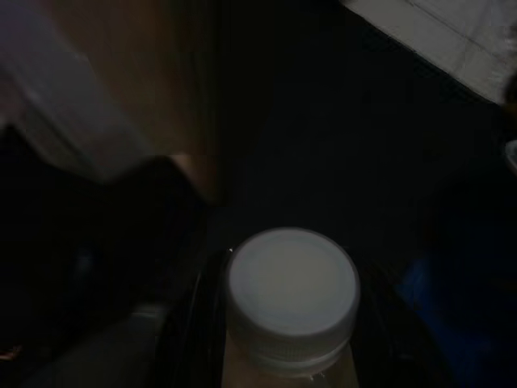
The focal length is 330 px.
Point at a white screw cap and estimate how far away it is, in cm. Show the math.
Location: (292, 291)
Edge pixels: (227, 303), (359, 303)
Size in pixels = 359 − 227 = 132 px
True size ≈ 3.0 cm
Depth = focal length × true size / size in pixels = 330 × 3.0 / 132 = 7.5 cm
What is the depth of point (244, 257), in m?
0.084
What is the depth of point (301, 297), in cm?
7.5
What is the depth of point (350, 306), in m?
0.074
